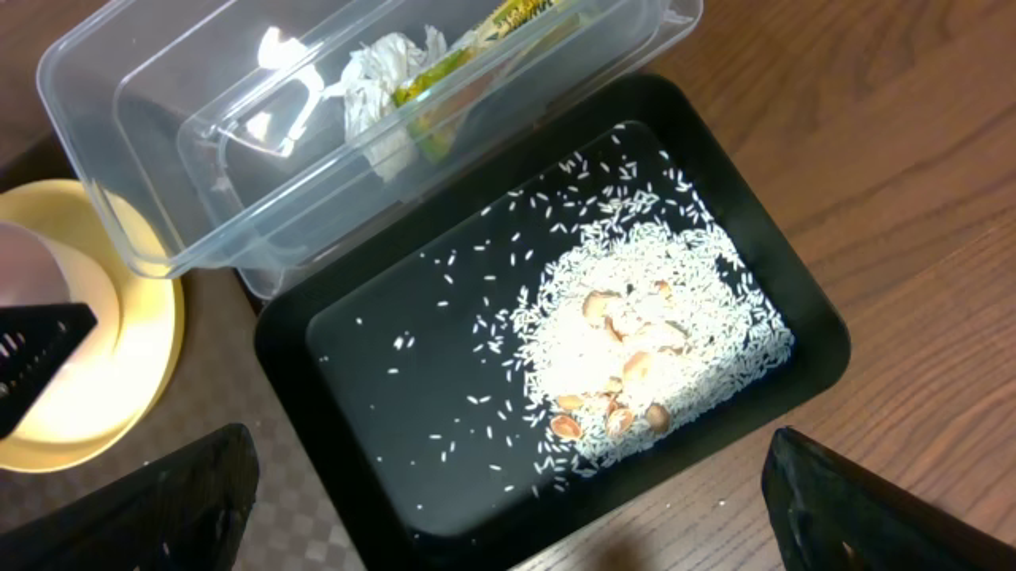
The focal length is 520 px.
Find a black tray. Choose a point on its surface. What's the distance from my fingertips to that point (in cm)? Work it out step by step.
Where the fingertips would meet: at (502, 472), depth: about 9.5 cm
Black tray: at (365, 413), depth: about 31.3 cm
Ahead = object depth - fingertip depth = 31.3 - 9.5 = 21.8 cm
Right of the fingertips: about -8.3 cm
Down from the fingertips: about 4.4 cm
Total distance = sqrt(ahead^2 + right^2 + down^2) = sqrt(21.8^2 + (-8.3)^2 + 4.4^2) = 23.7 cm
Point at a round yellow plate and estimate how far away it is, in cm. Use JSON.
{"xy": [48, 205], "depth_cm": 35.2}
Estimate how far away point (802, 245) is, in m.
0.29
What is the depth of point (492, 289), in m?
0.31
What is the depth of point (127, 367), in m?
0.34
